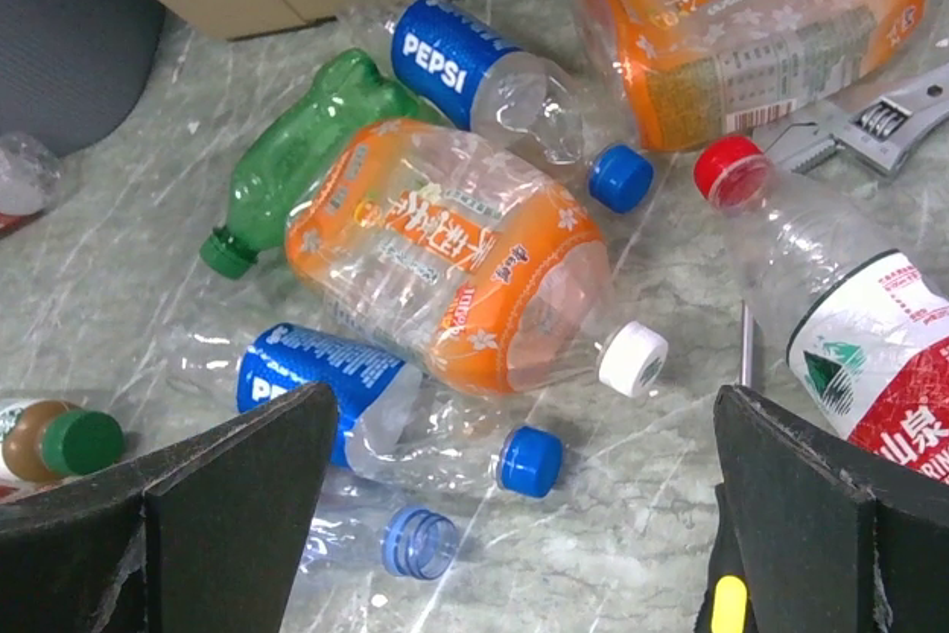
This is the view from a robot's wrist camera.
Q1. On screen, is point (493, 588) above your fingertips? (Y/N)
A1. N.

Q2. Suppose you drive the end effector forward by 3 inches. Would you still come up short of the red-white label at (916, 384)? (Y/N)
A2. N

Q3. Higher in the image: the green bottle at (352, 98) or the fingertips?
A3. In the image, the green bottle at (352, 98) appears higher than the fingertips.

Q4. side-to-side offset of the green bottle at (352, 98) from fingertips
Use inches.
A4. About 4.3 inches to the left.

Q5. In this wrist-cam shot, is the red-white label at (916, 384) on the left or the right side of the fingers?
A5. It's right for the red-white label at (916, 384).

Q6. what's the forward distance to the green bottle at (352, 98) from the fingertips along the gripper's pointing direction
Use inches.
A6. 10.3 inches in the pointing direction.

